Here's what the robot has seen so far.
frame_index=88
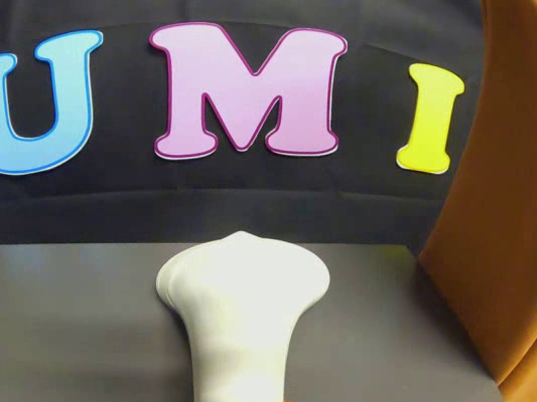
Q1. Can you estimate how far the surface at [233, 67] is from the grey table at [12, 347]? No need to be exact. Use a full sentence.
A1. The grey table at [12, 347] and the surface at [233, 67] are 58 cm apart.

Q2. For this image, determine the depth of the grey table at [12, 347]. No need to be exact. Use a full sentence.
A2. The distance from the camera to the grey table at [12, 347] is 15 cm.

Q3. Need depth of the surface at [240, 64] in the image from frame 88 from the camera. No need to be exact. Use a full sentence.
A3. The camera's distance to the surface at [240, 64] in the image from frame 88 comes out to 56 cm.

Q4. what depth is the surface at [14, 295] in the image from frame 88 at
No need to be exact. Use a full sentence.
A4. From the look of it, the surface at [14, 295] in the image from frame 88 is 20 cm from the camera.

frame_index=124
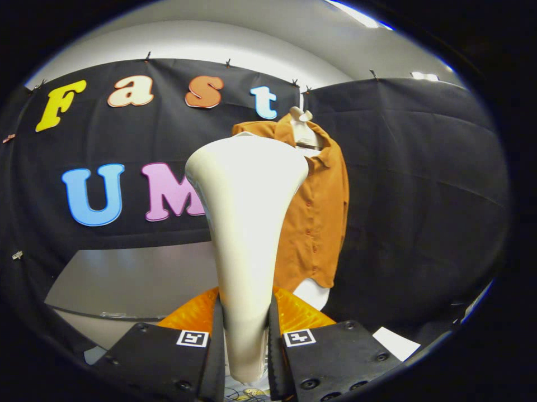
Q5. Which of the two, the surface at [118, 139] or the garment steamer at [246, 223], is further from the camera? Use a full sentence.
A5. As for the surface at [118, 139] and the garment steamer at [246, 223], the farther away is the surface at [118, 139].

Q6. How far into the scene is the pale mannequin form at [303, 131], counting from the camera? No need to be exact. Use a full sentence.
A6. The pale mannequin form at [303, 131] is at a depth of 51 cm.

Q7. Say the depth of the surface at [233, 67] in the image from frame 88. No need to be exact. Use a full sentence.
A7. The surface at [233, 67] in the image from frame 88 appears at a camera distance of 56 cm.

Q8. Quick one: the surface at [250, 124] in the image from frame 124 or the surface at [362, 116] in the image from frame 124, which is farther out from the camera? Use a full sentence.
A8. Between the surface at [362, 116] in the image from frame 124 and the surface at [250, 124] in the image from frame 124, the more distant from the lens is the surface at [362, 116] in the image from frame 124.

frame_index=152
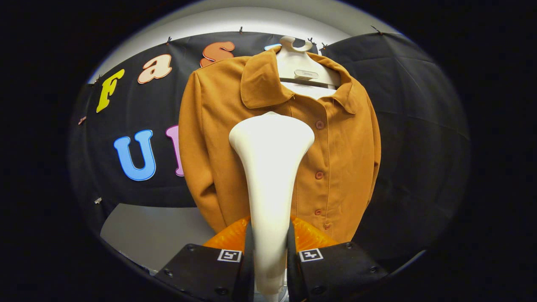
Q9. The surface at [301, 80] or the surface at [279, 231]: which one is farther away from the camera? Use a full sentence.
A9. In this photo, of the surface at [301, 80] and the surface at [279, 231], the more distant one is the surface at [301, 80].

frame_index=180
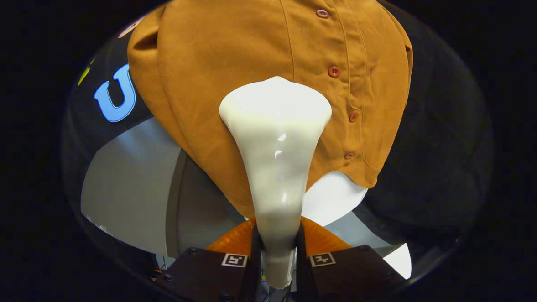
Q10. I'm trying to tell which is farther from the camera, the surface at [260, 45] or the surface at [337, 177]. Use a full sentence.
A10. In terms of distance to the camera, between the surface at [260, 45] and the surface at [337, 177] the larger belongs to the surface at [337, 177].

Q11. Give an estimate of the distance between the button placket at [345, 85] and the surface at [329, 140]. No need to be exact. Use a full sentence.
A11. The vector from the button placket at [345, 85] to the surface at [329, 140] has a length of 8 cm.

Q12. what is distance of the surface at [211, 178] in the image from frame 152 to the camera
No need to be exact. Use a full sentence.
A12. The z-distance from the camera to the surface at [211, 178] in the image from frame 152 is 20 cm.

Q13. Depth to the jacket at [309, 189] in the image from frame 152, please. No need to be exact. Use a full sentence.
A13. Seen from the camera, the jacket at [309, 189] in the image from frame 152 lies at a depth of 22 cm.

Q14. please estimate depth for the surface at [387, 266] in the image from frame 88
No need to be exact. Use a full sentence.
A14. Looking through the camera, the surface at [387, 266] in the image from frame 88 is about 25 cm away.

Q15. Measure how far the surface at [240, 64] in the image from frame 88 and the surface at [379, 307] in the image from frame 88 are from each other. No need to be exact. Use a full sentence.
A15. The straight-line distance between the surface at [240, 64] in the image from frame 88 and the surface at [379, 307] in the image from frame 88 is 53 cm.

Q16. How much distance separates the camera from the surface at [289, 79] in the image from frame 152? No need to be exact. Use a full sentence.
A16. The range from the camera to the surface at [289, 79] in the image from frame 152 is 22 cm.

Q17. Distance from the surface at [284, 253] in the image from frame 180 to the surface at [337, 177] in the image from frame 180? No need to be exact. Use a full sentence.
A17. The actual distance between the surface at [337, 177] in the image from frame 180 and the surface at [284, 253] in the image from frame 180 is close to 20 cm.

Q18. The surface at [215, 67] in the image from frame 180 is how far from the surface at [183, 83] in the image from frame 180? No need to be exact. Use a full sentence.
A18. The Euclidean distance from the surface at [183, 83] in the image from frame 180 to the surface at [215, 67] in the image from frame 180 measures 3 cm.

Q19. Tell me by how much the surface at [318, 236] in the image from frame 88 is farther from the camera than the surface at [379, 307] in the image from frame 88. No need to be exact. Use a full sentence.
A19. The extra depth of the surface at [318, 236] in the image from frame 88 over the surface at [379, 307] in the image from frame 88 is 55 cm.

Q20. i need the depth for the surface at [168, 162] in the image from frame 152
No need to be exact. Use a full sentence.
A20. The range from the camera to the surface at [168, 162] in the image from frame 152 is 61 cm.

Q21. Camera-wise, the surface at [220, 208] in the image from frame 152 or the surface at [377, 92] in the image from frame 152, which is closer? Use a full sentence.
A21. Of the surface at [220, 208] in the image from frame 152 and the surface at [377, 92] in the image from frame 152, the one in front from the camera's view is the surface at [220, 208] in the image from frame 152.

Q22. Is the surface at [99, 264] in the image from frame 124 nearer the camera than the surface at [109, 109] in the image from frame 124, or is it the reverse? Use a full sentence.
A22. When the surface at [99, 264] in the image from frame 124 and the surface at [109, 109] in the image from frame 124 are compared by distance to the camera, the closer is the surface at [99, 264] in the image from frame 124.

